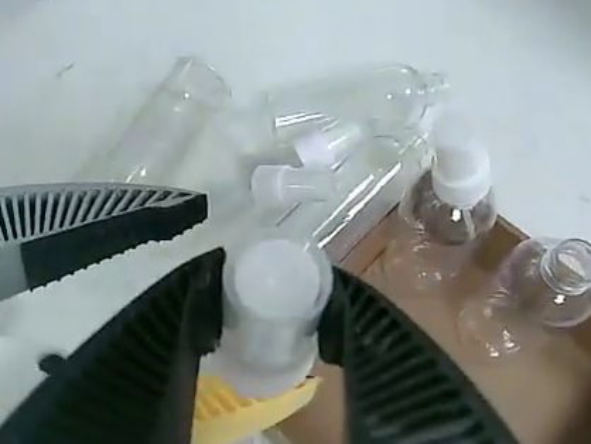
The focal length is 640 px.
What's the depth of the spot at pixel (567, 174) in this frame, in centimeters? 39 centimeters from the camera.
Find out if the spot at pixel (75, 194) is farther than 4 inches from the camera Yes
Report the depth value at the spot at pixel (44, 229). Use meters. 0.19 meters from the camera.
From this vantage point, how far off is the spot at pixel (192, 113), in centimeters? The camera is 41 centimeters from the spot at pixel (192, 113).
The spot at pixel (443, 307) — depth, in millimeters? The depth is 360 millimeters.
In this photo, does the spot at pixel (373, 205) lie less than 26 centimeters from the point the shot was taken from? No
